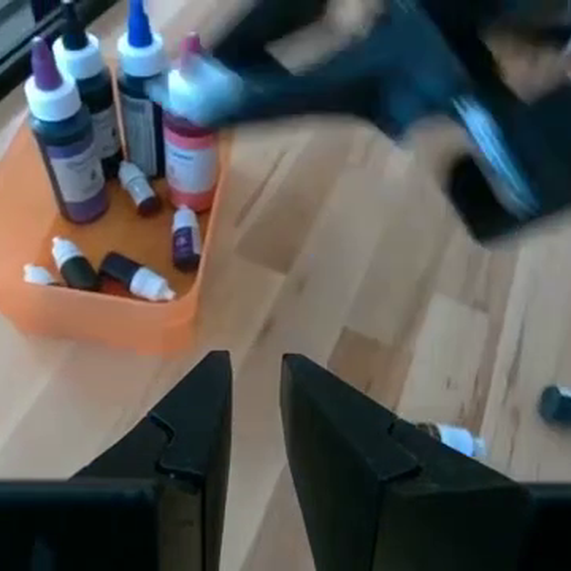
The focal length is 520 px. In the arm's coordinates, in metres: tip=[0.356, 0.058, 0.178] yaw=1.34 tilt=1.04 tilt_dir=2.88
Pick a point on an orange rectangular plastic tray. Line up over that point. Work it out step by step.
Orange rectangular plastic tray: at (13, 222)
Spot straight below the gripper: (220, 561)
Gap right in the picture ≈ -0.128 m
Gap up in the picture ≈ 0.175 m
Picture right, in the arm's axes = (cos(yaw), sin(yaw)) = (cos(1.34), sin(1.34)) = (0.229, 0.973)
Picture up, in the arm's axes = (-sin(yaw), cos(yaw)) = (-0.973, 0.229)
Move = gap right × picture right + gap up × picture up = -0.128 × (0.229, 0.973) + 0.175 × (-0.973, 0.229) = (-0.200, -0.084) m
New position = tip + move = (0.356, 0.058) + (-0.200, -0.084) = (0.156, -0.026) m
Length of the move = √((-0.200)² + (-0.084)²) = 0.217 m
Lined up already (within 0.02 m)? 0.217 ≥ 0.02, so no
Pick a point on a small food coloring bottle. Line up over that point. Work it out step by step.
Small food coloring bottle: at (76, 270)
Spot straight below the gripper: (220, 561)
Gap right in the picture ≈ -0.089 m
Gap up in the picture ≈ 0.158 m
Picture right, in the arm's axes = (cos(yaw), sin(yaw)) = (cos(1.34), sin(1.34)) = (0.229, 0.973)
Picture up, in the arm's axes = (-sin(yaw), cos(yaw)) = (-0.973, 0.229)
Move = gap right × picture right + gap up × picture up = -0.089 × (0.229, 0.973) + 0.158 × (-0.973, 0.229) = (-0.174, -0.050) m
New position = tip + move = (0.356, 0.058) + (-0.174, -0.050) = (0.182, 0.008) m
Length of the move = √((-0.174)² + (-0.050)²) = 0.181 m
Lined up already (within 0.02 m)? 0.181 ≥ 0.02, so no
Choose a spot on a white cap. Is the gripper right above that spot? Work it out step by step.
White cap: at (80, 62)
Spot straight below the gripper: (220, 561)
Gap right in the picture ≈ -0.088 m
Gap up in the picture ≈ 0.241 m
Picture right, in the arm's axes = (cos(yaw), sin(yaw)) = (cos(1.34), sin(1.34)) = (0.229, 0.973)
Picture up, in the arm's axes = (-sin(yaw), cos(yaw)) = (-0.973, 0.229)
Move = gap right × picture right + gap up × picture up = -0.088 × (0.229, 0.973) + 0.241 × (-0.973, 0.229) = (-0.255, -0.030) m
New position = tip + move = (0.356, 0.058) + (-0.255, -0.030) = (0.101, 0.028) m
Length of the move = √((-0.255)² + (-0.030)²) = 0.257 m
Lined up (within 0.02 m)? 0.257 ≥ 0.02, so no
